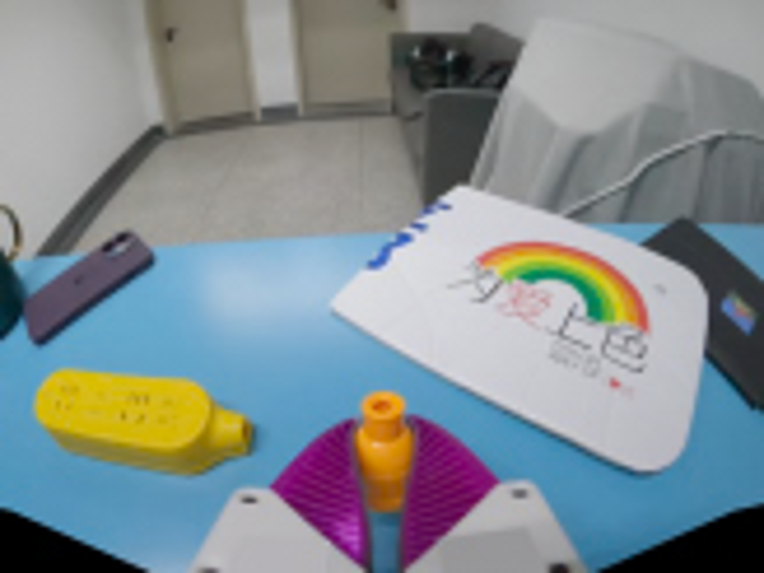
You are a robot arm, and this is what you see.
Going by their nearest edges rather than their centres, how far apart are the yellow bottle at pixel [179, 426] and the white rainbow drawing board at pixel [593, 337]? Roughly 111 millimetres
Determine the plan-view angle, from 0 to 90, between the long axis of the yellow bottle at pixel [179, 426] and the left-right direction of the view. Roughly 4 degrees
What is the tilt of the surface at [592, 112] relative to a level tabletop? Roughly 37 degrees
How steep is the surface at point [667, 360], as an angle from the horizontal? Roughly 3 degrees
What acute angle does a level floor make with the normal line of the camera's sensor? Roughly 42 degrees
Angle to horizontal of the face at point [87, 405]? Roughly 2 degrees
